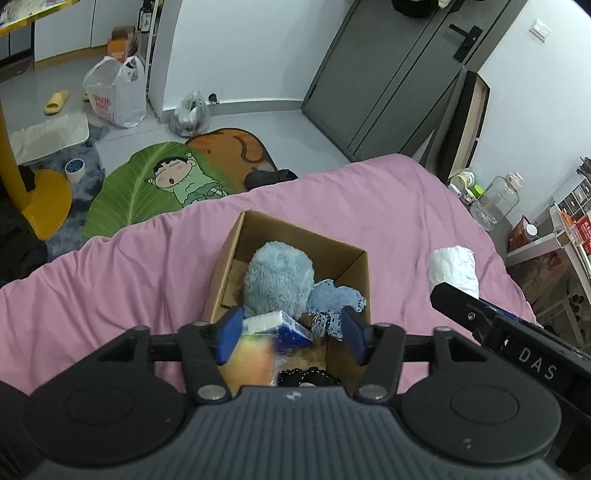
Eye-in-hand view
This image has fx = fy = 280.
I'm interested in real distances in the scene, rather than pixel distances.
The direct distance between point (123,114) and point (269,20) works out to 0.780 m.
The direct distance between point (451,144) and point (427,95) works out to 0.465 m.
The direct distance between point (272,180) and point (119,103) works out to 0.752 m.
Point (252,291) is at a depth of 0.276 m.
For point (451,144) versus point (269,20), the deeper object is point (269,20).
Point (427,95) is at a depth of 1.020 m.
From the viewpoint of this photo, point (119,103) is 0.862 m away.
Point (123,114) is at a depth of 0.926 m.
